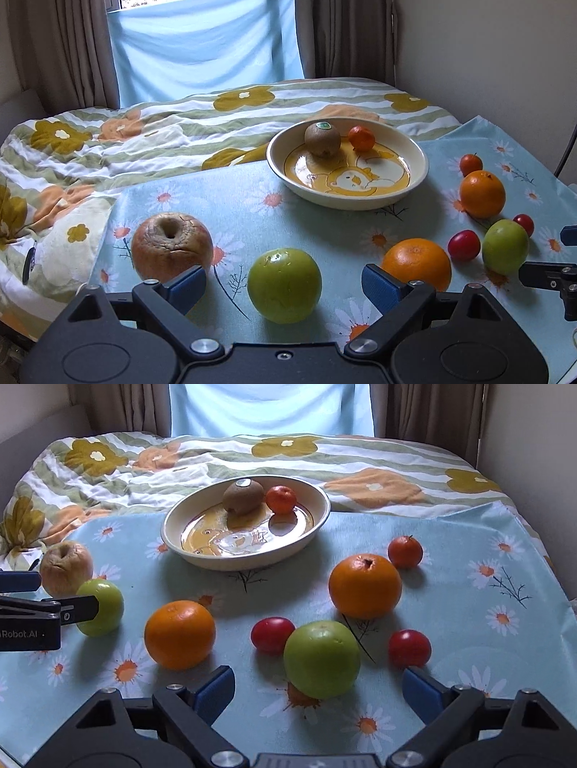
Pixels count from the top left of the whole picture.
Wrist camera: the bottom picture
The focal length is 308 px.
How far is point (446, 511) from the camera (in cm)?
73.5
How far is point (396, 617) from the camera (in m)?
0.267
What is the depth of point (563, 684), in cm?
20.1
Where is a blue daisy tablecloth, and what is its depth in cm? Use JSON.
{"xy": [498, 592], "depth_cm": 28.8}
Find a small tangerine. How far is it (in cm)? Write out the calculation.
Pixel: (404, 551)
Edge pixels: (387, 552), (423, 552)
Size in the image = 423 − 387 = 36 px
Actual size ≈ 3.7 cm
Distance from the camera = focal length × actual size ÷ size in the image = 308 × 3.7 ÷ 36 = 31.7 cm
